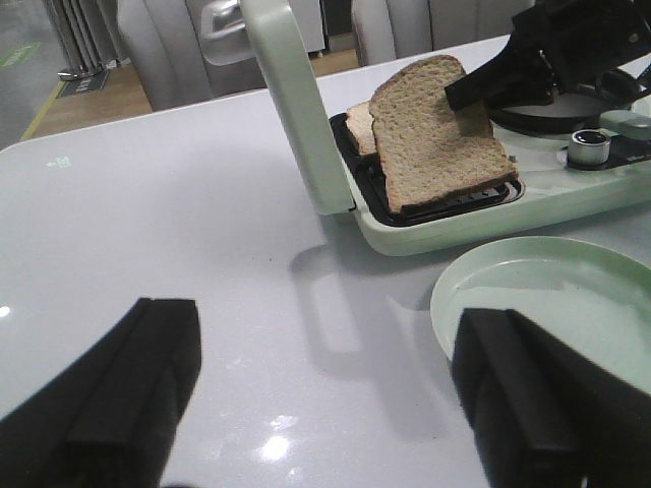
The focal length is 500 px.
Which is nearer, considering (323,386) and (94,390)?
(94,390)

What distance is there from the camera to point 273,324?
430mm

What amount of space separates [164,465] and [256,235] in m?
0.453

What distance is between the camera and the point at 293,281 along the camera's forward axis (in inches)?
18.55

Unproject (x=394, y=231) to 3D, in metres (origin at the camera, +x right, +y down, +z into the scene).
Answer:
(0.057, 0.008, 0.417)

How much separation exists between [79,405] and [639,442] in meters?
0.076

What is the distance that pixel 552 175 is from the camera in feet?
1.476

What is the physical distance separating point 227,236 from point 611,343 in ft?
1.214

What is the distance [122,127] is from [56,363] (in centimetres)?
50.2

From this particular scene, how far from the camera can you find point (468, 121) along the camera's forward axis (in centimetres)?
43.6

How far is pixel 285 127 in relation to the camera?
0.354 metres

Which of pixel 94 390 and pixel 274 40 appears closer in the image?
pixel 94 390

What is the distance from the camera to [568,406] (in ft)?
0.259

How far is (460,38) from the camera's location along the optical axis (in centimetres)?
135.3

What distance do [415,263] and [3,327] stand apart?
1.284 ft

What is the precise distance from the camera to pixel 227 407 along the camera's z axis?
0.370m

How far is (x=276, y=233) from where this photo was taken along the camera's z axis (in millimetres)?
536

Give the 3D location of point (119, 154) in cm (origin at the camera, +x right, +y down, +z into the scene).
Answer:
(-31.0, -10.1, 75.3)

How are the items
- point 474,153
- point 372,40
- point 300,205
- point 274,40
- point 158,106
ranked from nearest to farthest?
point 274,40, point 474,153, point 300,205, point 372,40, point 158,106

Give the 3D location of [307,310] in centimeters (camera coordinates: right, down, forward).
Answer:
(-1.6, 7.8, 43.7)

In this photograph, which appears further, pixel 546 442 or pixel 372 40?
pixel 372 40

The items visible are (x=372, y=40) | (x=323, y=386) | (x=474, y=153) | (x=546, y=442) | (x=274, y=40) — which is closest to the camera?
(x=546, y=442)

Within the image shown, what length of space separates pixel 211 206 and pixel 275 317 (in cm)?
21.2
